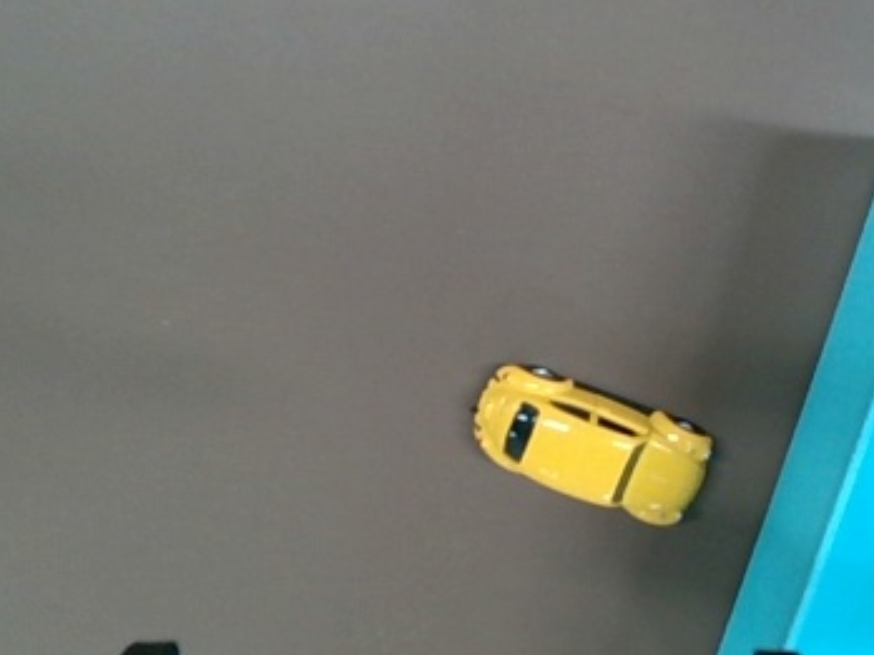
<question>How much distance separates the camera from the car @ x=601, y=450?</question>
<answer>Approximately 0.413 metres</answer>
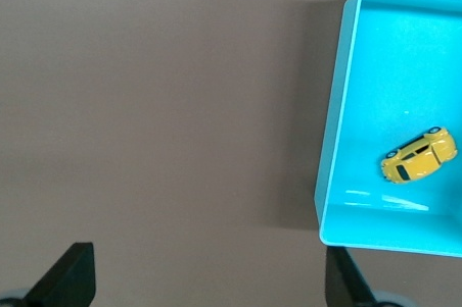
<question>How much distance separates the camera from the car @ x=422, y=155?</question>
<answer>Approximately 0.537 metres</answer>
